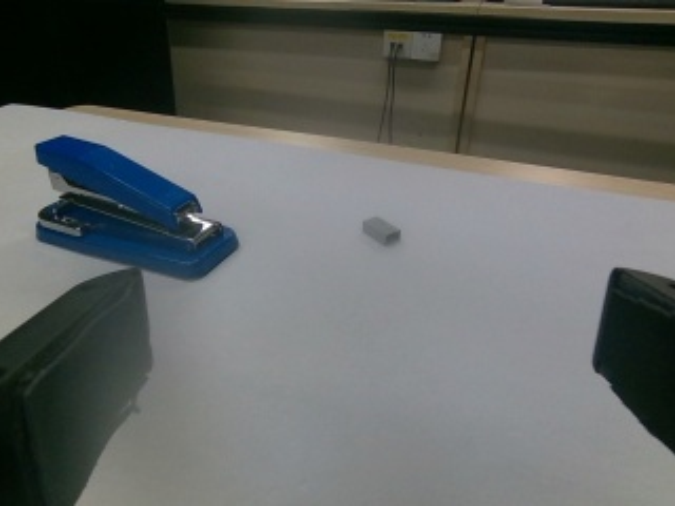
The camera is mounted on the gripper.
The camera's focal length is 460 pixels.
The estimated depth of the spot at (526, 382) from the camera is 19.9 cm.
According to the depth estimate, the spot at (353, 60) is 144.3 cm from the camera.
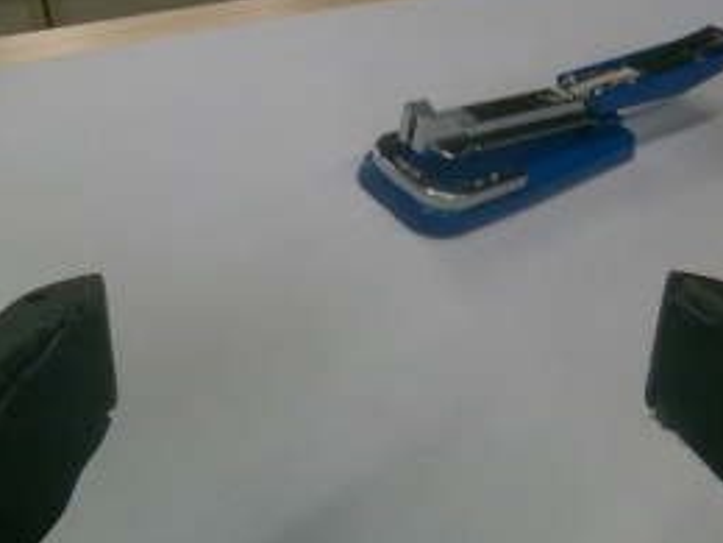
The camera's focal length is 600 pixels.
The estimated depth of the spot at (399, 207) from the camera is 23.8 cm.
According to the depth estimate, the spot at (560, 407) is 18.1 cm from the camera.
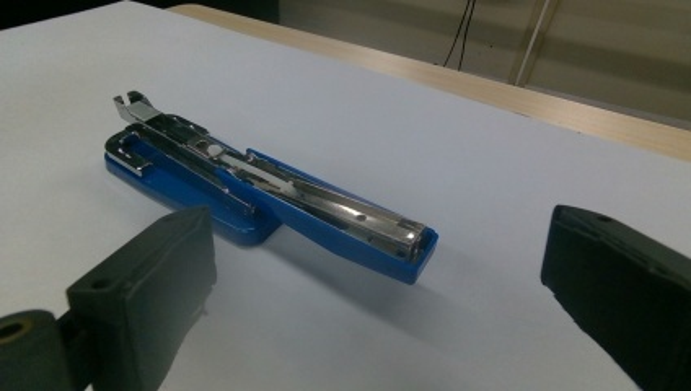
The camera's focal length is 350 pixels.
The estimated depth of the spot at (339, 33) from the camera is 150.6 cm.
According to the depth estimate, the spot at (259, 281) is 17.0 cm from the camera.
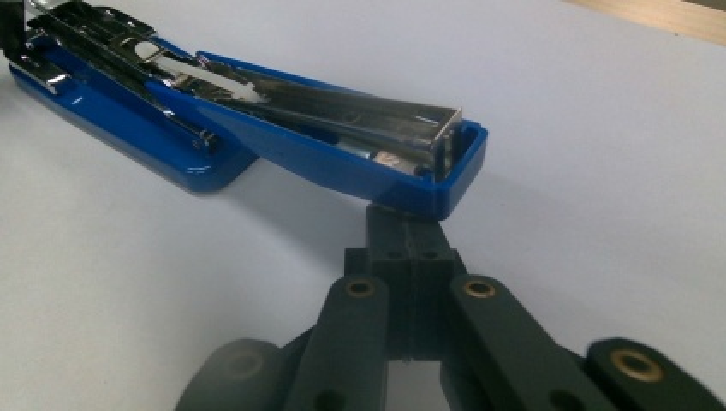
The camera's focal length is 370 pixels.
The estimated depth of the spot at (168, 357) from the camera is 10.6 cm.
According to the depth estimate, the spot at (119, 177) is 14.2 cm from the camera.
